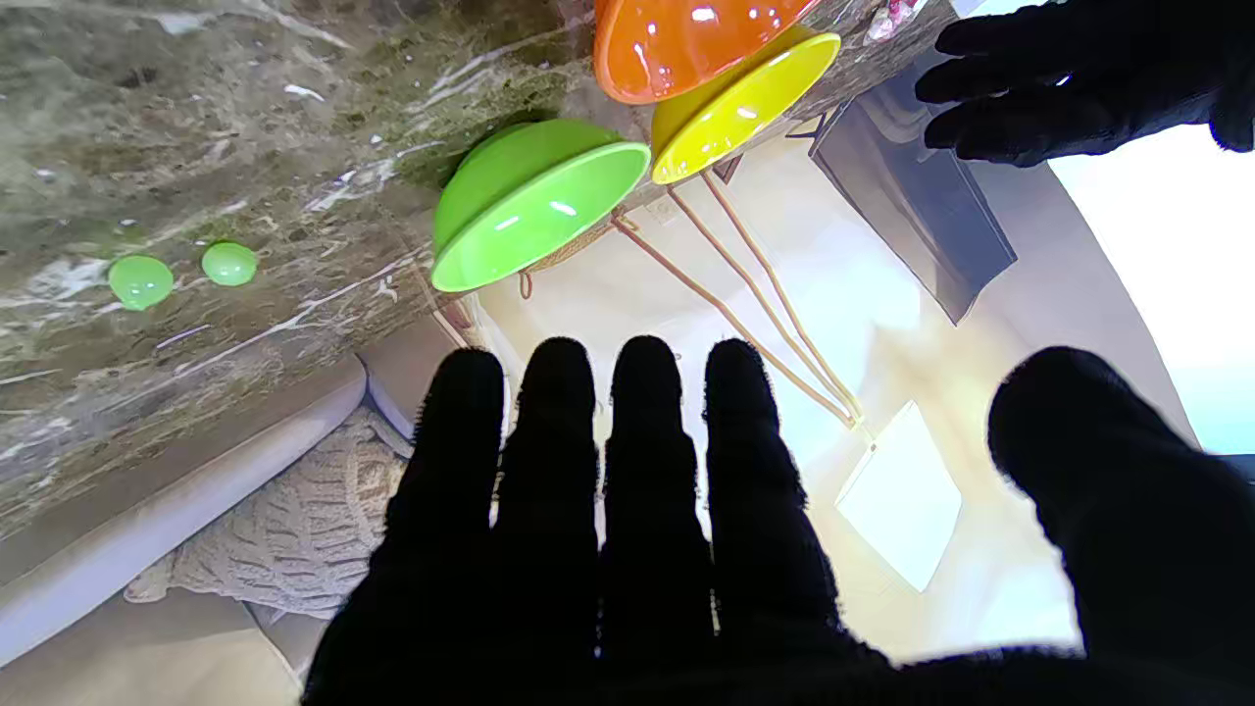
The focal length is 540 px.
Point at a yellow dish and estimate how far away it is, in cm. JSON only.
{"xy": [699, 114], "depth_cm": 31.2}
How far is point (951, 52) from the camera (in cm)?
27.3
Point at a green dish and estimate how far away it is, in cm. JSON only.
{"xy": [551, 173], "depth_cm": 25.5}
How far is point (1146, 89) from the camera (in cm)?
20.9
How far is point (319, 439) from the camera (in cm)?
51.0
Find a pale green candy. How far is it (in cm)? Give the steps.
Pixel: (141, 280)
Opposite edges: (128, 256), (153, 304)
Apparent span = √((153 − 128)² + (304 − 256)²) = 54 px
True span ≈ 2.0 cm
Depth = focal length × true span ÷ apparent span = 540 × 2.0 ÷ 54 = 20.0 cm
